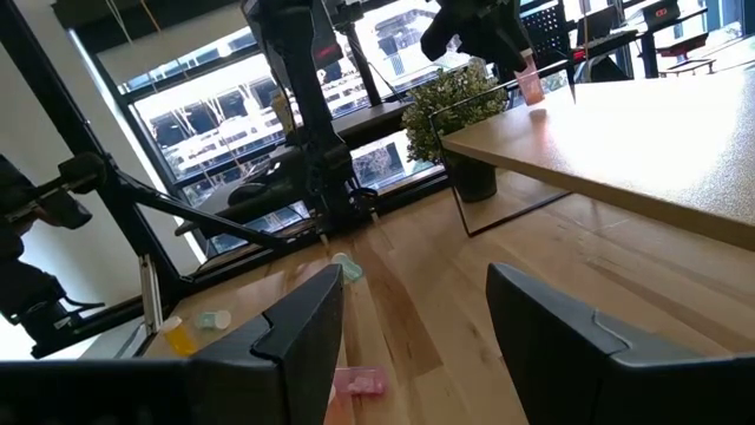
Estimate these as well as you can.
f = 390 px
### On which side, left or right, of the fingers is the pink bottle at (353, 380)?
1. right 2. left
2. left

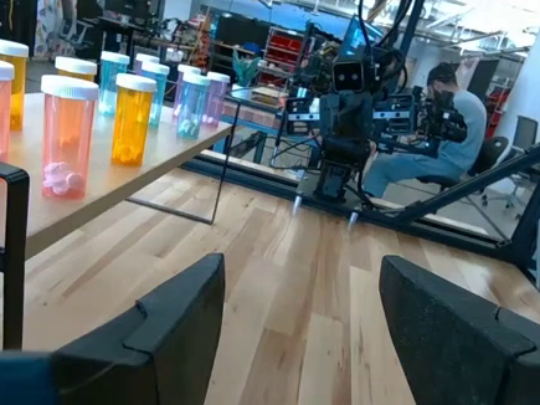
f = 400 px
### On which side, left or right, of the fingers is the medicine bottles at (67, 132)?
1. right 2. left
2. left

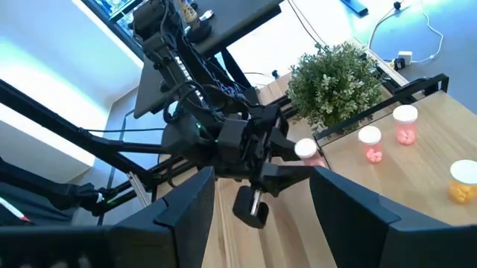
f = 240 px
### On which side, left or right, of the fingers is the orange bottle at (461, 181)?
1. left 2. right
2. right

